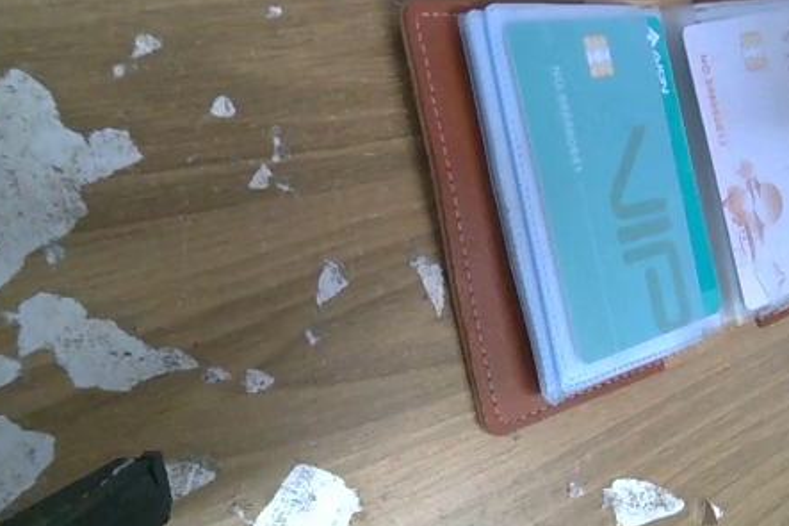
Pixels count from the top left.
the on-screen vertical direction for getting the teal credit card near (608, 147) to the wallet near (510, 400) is down
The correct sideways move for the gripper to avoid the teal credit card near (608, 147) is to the left.
